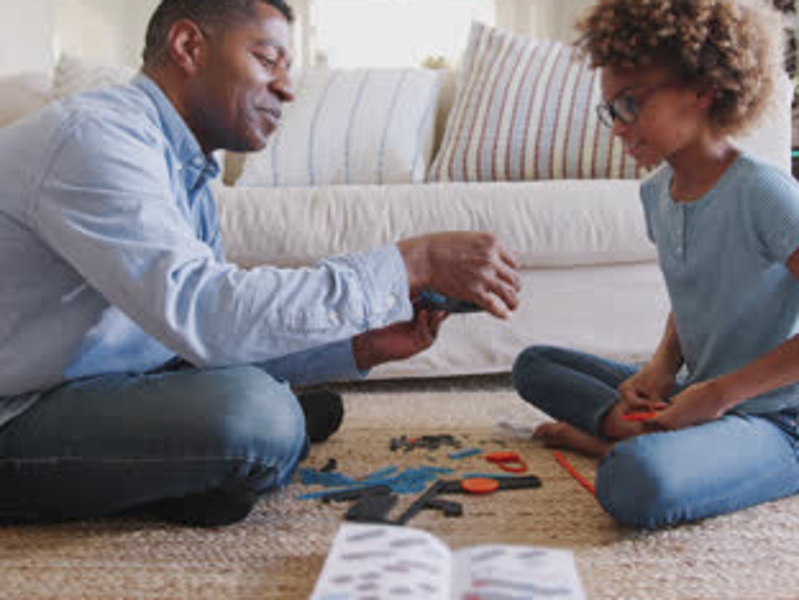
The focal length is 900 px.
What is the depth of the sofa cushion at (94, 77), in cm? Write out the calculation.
Endpoints: (57, 57), (136, 75)
True size ≈ 23.5 cm
Apparent size = √((136 - 57)² + (75 - 57)²) = 81 px
Distance from the camera = focal length × true size / apparent size = 900 × 23.5 / 81 = 261.1 cm
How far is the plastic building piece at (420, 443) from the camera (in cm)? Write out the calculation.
Endpoints: (389, 444), (460, 440)
True size ≈ 12.1 cm
Apparent size = √((460 - 389)² + (444 - 440)²) = 71 px
Distance from the camera = focal length × true size / apparent size = 900 × 12.1 / 71 = 153.4 cm
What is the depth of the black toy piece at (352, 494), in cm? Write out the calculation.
Endpoints: (320, 500), (390, 487)
True size ≈ 9.8 cm
Apparent size = √((390 - 320)² + (500 - 487)²) = 71 px
Distance from the camera = focal length × true size / apparent size = 900 × 9.8 / 71 = 124.2 cm
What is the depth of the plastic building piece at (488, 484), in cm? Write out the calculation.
Endpoints: (436, 487), (541, 481)
True size ≈ 15.1 cm
Apparent size = √((541 - 436)² + (487 - 481)²) = 105 px
Distance from the camera = focal length × true size / apparent size = 900 × 15.1 / 105 = 129.4 cm
